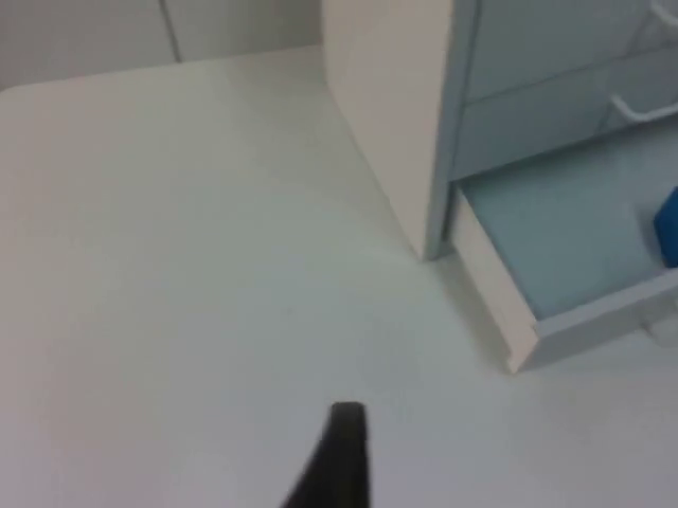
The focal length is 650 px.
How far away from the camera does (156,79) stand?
72.6 centimetres

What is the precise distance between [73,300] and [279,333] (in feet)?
0.589

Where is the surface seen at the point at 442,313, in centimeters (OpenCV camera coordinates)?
(8.1, 3.9, 52.9)

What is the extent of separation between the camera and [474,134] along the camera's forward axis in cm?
45.2

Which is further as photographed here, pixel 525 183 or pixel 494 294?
pixel 525 183

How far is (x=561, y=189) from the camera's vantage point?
57.2 centimetres

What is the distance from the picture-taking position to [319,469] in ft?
0.304

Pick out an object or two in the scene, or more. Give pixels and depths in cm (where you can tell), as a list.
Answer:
- drawer [530, 249]: 55.8 cm
- blue block [667, 227]

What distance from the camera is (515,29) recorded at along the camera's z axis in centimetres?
38.3

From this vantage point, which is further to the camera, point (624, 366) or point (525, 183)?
point (525, 183)

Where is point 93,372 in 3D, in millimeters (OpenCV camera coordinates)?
(-194, 83, 510)

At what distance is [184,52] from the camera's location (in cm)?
73.0

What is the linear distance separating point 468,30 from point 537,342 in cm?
20.3

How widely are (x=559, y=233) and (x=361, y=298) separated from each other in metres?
0.183

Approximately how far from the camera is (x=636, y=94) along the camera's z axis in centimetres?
47.9

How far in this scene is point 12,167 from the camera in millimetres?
652

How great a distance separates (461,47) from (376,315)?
23.0 centimetres
